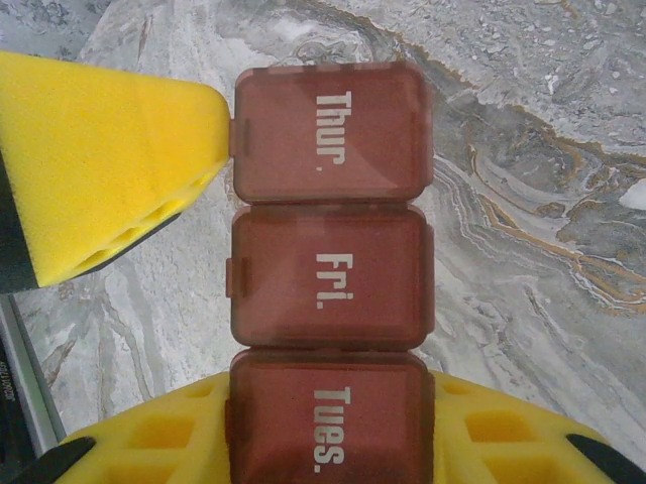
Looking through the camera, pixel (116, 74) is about 3.4 in away.
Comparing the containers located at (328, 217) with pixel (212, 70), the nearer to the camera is the containers located at (328, 217).
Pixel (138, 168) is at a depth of 3.5 in.
